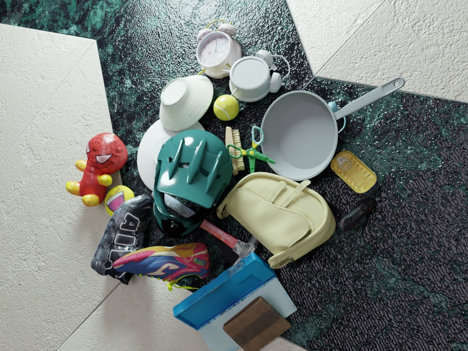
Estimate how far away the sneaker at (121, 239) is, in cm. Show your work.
Opposite edges: (145, 194), (112, 277)
Real size parallel to the image plane ≈ 23.8 cm
Size in pixels = √((145 - 112)² + (277 - 194)²) = 89 px
Focal length ≈ 450 px
Depth = focal length × real size / size in pixels = 450 × 23.8 / 89 = 120.3 cm
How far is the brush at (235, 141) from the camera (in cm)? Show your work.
Opposite edges: (228, 126), (236, 175)
Real size parallel to the image plane ≈ 12.2 cm
Size in pixels = √((236 - 228)² + (175 - 126)²) = 50 px
Depth = focal length × real size / size in pixels = 450 × 12.2 / 50 = 109.8 cm
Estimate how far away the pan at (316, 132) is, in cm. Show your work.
Opposite edges: (399, 77), (301, 180)
Real size parallel to the image plane ≈ 30.3 cm
Size in pixels = √((399 - 301)² + (180 - 77)²) = 142 px
Depth = focal length × real size / size in pixels = 450 × 30.3 / 142 = 96.0 cm
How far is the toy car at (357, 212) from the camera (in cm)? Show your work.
Opposite edges: (342, 230), (375, 200)
Real size parallel to the image plane ≈ 9.5 cm
Size in pixels = √((375 - 342)² + (230 - 200)²) = 45 px
Depth = focal length × real size / size in pixels = 450 × 9.5 / 45 = 95.0 cm
